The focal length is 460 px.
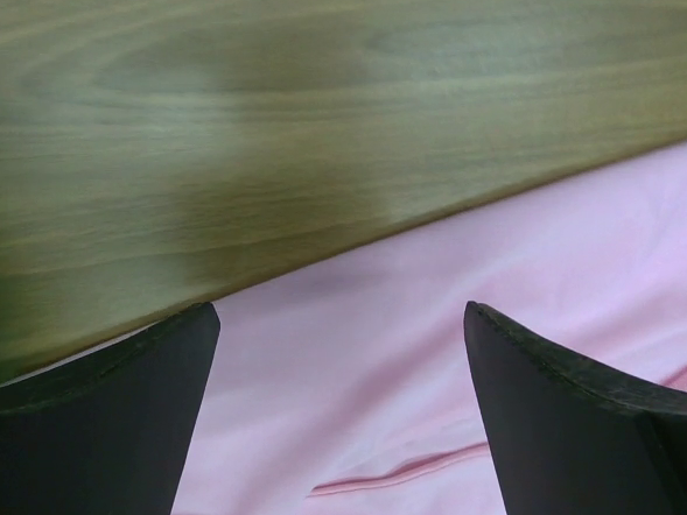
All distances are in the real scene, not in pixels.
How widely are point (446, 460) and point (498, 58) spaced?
188 millimetres

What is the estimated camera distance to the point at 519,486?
0.100 m

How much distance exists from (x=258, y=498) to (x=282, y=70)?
0.189 m

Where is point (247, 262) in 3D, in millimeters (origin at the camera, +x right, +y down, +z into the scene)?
(-38, 2, 185)

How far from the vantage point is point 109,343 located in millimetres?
186

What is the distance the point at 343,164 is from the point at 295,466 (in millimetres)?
143

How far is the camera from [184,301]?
0.610 ft

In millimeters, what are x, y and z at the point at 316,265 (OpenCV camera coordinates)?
(-11, 3, 190)

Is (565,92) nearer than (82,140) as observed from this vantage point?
No

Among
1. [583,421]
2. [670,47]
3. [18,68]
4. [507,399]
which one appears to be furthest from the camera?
[670,47]

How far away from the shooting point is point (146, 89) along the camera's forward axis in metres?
0.160

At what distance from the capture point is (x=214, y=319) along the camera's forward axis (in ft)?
0.487

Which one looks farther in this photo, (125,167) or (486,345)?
(125,167)

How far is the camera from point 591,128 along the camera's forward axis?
189 mm

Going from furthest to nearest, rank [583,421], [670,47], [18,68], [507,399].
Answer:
[670,47], [18,68], [507,399], [583,421]

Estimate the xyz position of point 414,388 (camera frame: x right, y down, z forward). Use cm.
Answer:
(3.4, 6.2, 21.3)

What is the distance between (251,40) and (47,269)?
0.114m

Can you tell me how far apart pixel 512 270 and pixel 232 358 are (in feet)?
0.419

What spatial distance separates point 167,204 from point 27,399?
108 mm

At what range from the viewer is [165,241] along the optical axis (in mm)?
177

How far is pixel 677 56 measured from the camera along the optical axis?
183mm

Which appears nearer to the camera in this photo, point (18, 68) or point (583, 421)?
point (583, 421)

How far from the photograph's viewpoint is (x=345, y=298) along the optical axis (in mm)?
197
